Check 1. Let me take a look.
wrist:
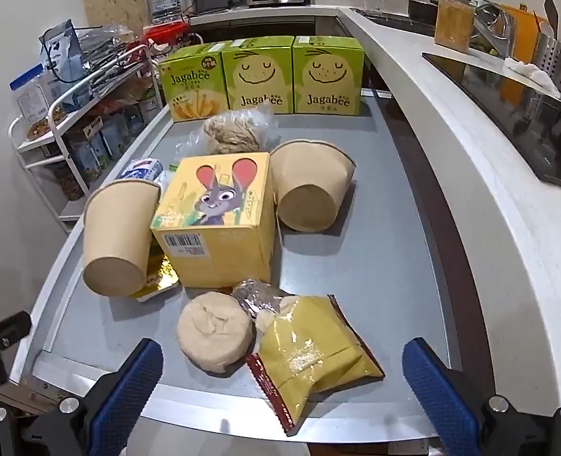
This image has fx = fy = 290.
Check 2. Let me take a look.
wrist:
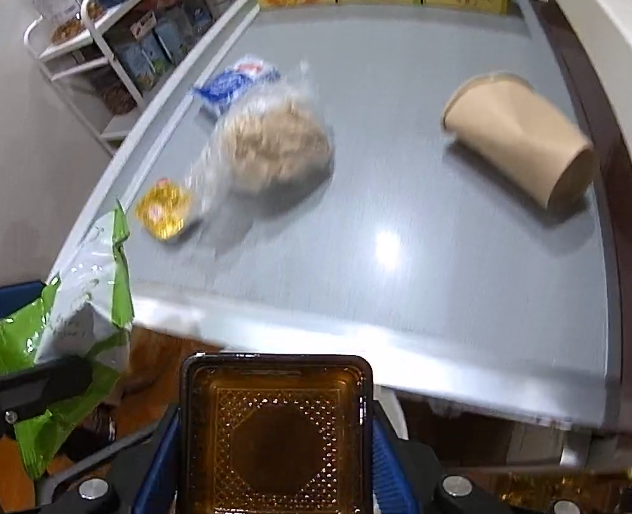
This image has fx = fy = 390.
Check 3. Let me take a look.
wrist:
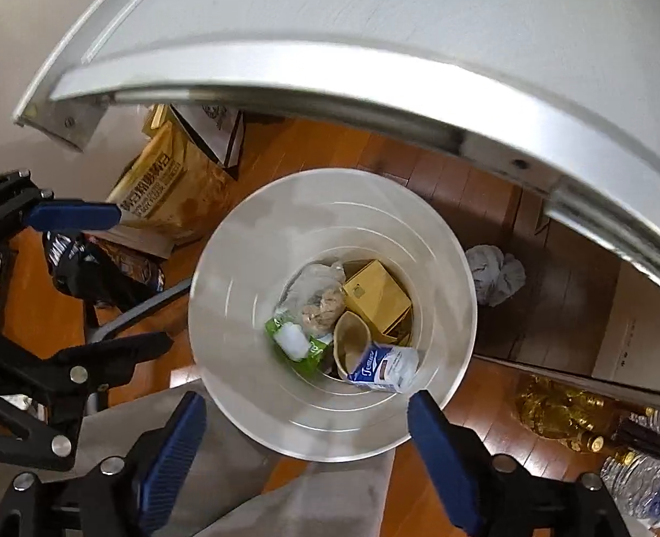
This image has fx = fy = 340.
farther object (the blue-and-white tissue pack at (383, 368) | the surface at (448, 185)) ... the surface at (448, 185)
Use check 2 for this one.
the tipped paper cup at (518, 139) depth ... 20 cm
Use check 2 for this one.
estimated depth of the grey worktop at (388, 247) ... 23 cm
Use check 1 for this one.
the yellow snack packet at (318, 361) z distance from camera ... 16 cm
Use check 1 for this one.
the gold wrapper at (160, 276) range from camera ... 23 cm
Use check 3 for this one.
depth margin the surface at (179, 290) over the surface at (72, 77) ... 63 cm
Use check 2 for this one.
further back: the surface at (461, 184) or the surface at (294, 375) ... the surface at (461, 184)
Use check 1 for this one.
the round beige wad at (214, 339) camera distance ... 18 cm
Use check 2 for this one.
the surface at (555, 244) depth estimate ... 21 cm
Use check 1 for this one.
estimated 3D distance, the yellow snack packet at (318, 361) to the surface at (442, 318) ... 11 cm
